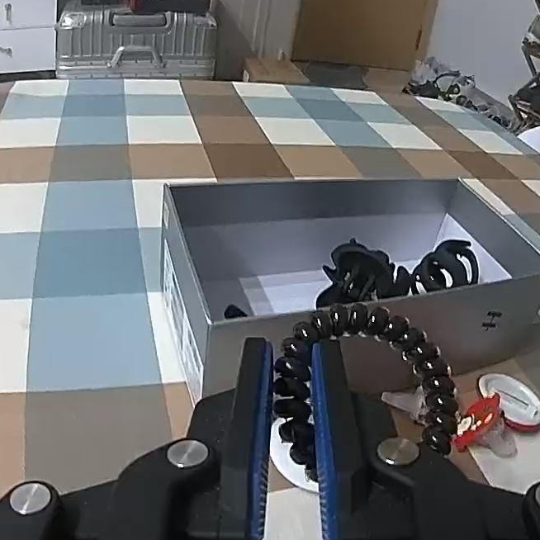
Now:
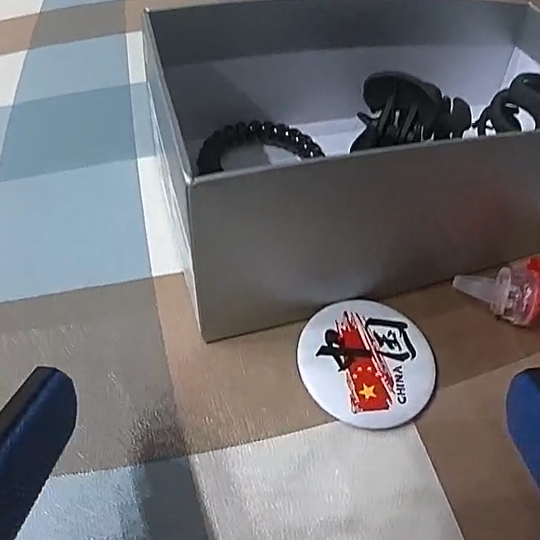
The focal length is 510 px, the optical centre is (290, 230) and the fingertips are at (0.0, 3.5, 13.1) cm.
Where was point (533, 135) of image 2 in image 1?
[446, 293]
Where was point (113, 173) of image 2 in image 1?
[129, 302]
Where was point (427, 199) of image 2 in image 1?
[367, 341]
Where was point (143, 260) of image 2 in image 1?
[154, 370]
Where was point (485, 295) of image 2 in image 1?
[405, 405]
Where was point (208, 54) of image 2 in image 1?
[212, 221]
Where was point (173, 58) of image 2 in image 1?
[187, 223]
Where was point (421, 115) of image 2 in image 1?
[375, 281]
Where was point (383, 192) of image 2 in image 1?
[340, 334]
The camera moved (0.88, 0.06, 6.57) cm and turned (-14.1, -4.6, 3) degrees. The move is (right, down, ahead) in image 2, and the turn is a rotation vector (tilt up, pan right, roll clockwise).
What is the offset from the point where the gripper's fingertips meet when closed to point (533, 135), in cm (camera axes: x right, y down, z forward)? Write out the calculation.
In image 1: (446, 293)
Lens distortion: too large to triangulate
Depth ≈ 12.9 cm
Right of the camera ≈ 6.8 cm
Down from the camera ≈ -2.6 cm
From the fingertips = (right, down, depth) - fingertips = (6.8, -2.6, 12.9) - (0.0, 3.5, 13.1) = (6.8, -6.1, -0.2) cm
Between the fingers? no
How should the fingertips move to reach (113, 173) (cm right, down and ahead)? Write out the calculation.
In image 1: (129, 302)
Lens distortion: small
Corrected for the turn = (129, 302) rotated by (14.1, 4.6, -3) degrees = (175, 183)
Disparity in x = 175 - 113 = 62 px
Pixels from centre = 175 - 290 = -115 px
Depth = (focal length * move right - pixels from centre * move ahead) / disparity = (510 * 0.88 - (-115) * 6.57) / 62 = (448.8 - (-755.55)) / 62 = 1204.35 / 62 = 19.4 cm
Right of the camera ≈ -7.0 cm
Down from the camera ≈ -2.3 cm
From the fingertips = (right, down, depth) - fingertips = (-7.0, -2.3, 19.4) - (0.0, 3.5, 13.1) = (-7.0, -5.8, 6.3) cm
Between the fingers? no
